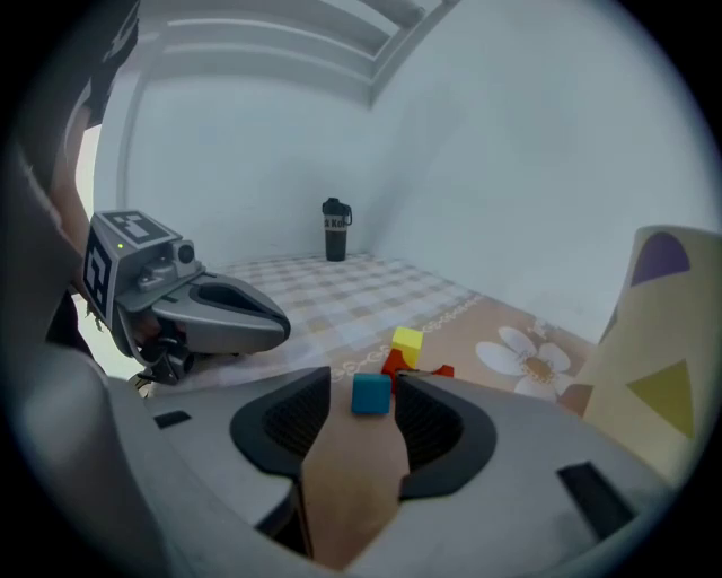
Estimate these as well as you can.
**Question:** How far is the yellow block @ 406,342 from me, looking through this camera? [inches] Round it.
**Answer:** 7 in

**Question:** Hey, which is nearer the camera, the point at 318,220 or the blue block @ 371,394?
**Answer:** the blue block @ 371,394

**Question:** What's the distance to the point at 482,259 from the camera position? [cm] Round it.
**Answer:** 38 cm

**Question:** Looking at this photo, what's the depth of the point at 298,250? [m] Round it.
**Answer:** 0.66 m

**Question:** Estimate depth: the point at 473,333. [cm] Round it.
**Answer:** 23 cm

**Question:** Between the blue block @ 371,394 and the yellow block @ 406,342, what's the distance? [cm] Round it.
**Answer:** 7 cm

